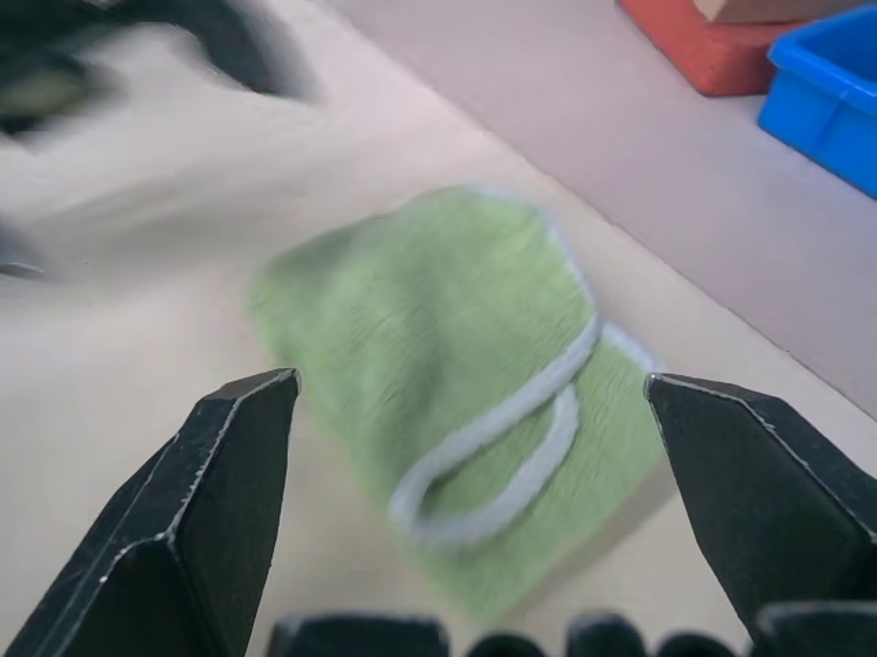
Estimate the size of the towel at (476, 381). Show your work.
True span ~ 19.5 cm
Endpoints: (357, 221), (591, 535)
Span in the image = sqrt((591 - 357)**2 + (535 - 221)**2) = 392 px
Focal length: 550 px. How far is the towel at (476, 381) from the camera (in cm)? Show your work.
Distance from the camera = focal length * true span / span in the image = 550 * 19.5 / 392 = 27.4 cm
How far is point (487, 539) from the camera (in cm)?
21.3
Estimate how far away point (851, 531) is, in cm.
5.9
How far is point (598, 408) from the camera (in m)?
0.248
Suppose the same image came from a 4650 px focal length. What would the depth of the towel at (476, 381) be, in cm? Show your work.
Distance from the camera = focal length * true span / span in the image = 4650 * 19.5 / 392 = 231.3 cm
